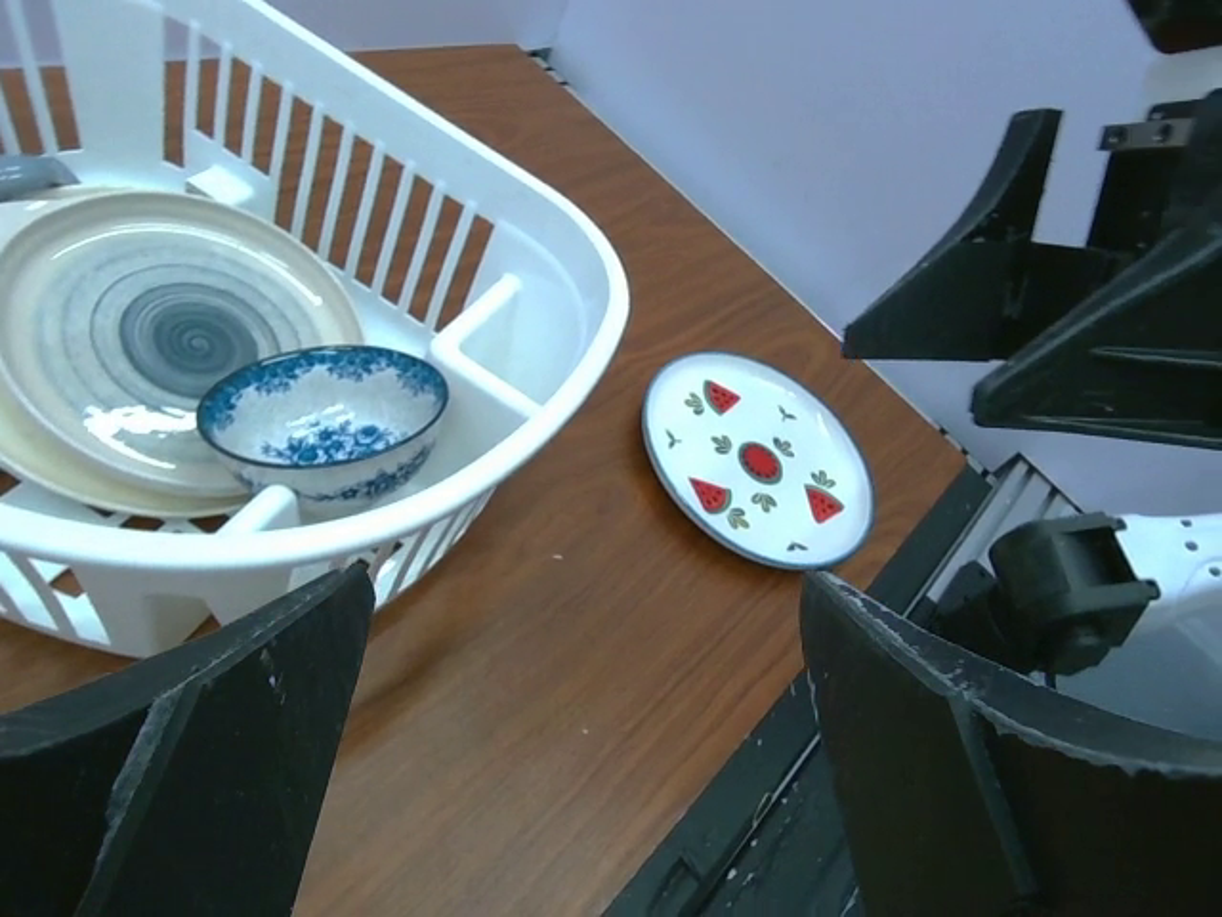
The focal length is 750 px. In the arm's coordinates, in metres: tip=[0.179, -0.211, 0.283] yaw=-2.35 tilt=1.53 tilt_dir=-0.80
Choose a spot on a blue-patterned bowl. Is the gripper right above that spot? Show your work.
Blue-patterned bowl: at (333, 425)
Where the gripper would land: (389, 862)
Offset right in the image ~ -0.076 m
Offset up in the image ~ 0.208 m
Image right, in the arm's axes = (cos(yaw), sin(yaw)) = (cos(-2.35), sin(-2.35)) = (-0.703, -0.711)
Image up, in the arm's axes = (-sin(yaw), cos(yaw)) = (0.711, -0.703)
Move = offset right * image right + offset up * image up = -0.076 * (-0.703, -0.711) + 0.208 * (0.711, -0.703) = (0.201, -0.092) m
Goal = tip + move = (0.179, -0.211) + (0.201, -0.092) = (0.380, -0.303) m
Distance to move = sqrt(0.201**2 + (-0.092)**2) = 0.221 m
Lined up (within 0.02 m)? 0.221 >= 0.02, so no
